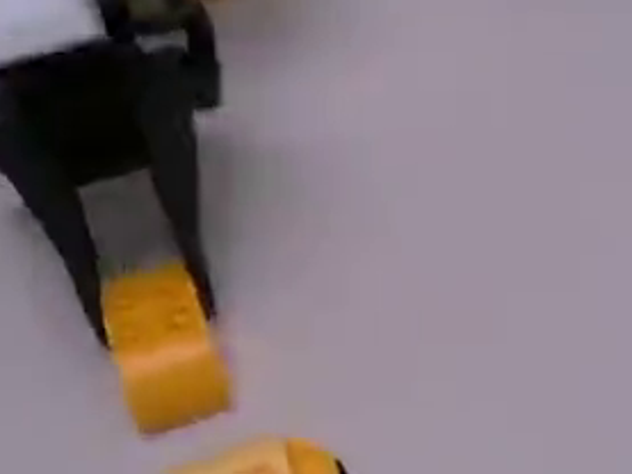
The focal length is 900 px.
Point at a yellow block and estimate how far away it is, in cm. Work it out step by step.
Position in the image: (172, 368)
Endpoints: (116, 362), (211, 330)
Span in the image = √((211 − 116)² + (362 − 330)²) = 100 px
Physical span ≈ 3.2 cm
Distance from the camera = focal length × physical span / span in the image = 900 × 3.2 / 100 = 28.8 cm
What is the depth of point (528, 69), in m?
0.385
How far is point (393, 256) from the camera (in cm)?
32.8
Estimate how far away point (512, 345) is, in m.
0.291
